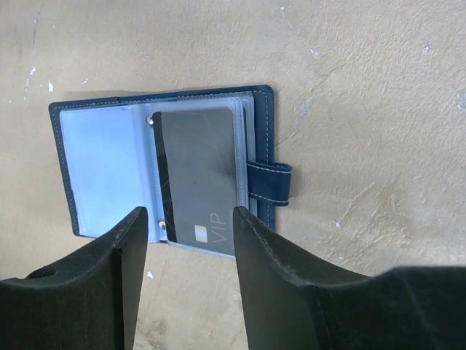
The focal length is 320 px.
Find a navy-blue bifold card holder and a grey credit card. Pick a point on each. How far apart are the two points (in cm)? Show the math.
Navy-blue bifold card holder: pixel (168, 152), depth: about 19.0 cm
Grey credit card: pixel (194, 133), depth: about 17.8 cm
Gap across the image: about 1.9 cm
Depth gap = 19.0 - 17.8 = 1.2 cm
Distance = sqrt(gap across the image^2 + depth gap^2) = sqrt(1.9^2 + 1.2^2) = 2.2 cm
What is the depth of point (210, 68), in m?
0.181
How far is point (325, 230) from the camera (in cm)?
17.5
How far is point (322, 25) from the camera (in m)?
0.150
